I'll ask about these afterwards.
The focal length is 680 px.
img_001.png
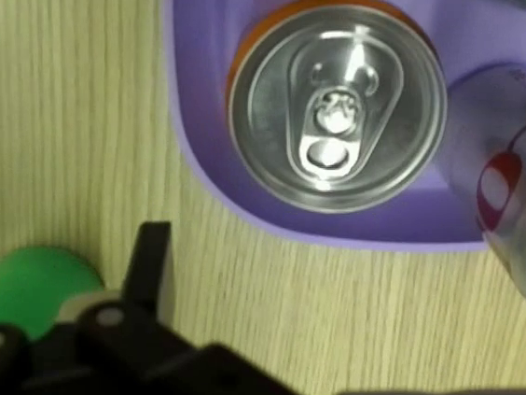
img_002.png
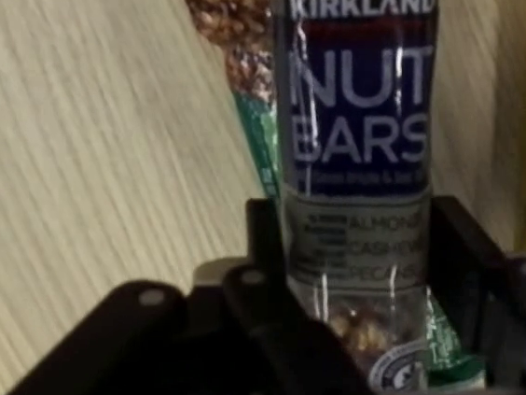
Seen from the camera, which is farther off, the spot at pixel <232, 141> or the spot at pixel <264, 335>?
The spot at pixel <232, 141>
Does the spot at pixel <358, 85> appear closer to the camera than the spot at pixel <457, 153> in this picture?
Yes
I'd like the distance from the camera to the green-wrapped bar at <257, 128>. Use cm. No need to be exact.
~18 cm
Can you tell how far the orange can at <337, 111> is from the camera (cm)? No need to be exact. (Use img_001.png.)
~18 cm
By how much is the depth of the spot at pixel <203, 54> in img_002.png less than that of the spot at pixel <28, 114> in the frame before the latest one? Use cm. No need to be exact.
9 cm
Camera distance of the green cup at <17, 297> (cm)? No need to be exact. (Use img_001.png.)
~26 cm
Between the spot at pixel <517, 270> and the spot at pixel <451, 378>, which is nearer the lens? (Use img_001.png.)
The spot at pixel <517, 270>
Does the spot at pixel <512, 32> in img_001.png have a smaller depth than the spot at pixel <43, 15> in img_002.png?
No
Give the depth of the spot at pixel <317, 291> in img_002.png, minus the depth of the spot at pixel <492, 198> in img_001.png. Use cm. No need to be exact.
-6 cm
